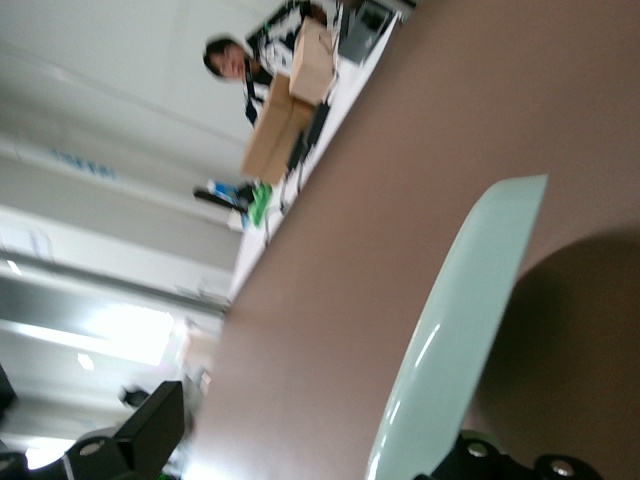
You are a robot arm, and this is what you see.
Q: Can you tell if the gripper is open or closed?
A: It's not clear, because only one of its fingers can be made out for certain.
Q: Give me the depth of the point at pixel [454, 330]. Report lengths in mm. Leave out the unit.
A: 127
Q: Find the depth of the spot at pixel [464, 387]. Report lengths in mm. Leave out the unit.
A: 120
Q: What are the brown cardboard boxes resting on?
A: The cardboard boxes are on a white table.
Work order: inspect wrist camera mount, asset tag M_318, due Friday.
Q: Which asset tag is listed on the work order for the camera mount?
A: M_318
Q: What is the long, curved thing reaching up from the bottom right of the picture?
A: a pale green gripper finger
Q: How far away does the spot at pixel [266, 175] sit from the point where this was shot (mm)? Leave out the unit.
A: 1216
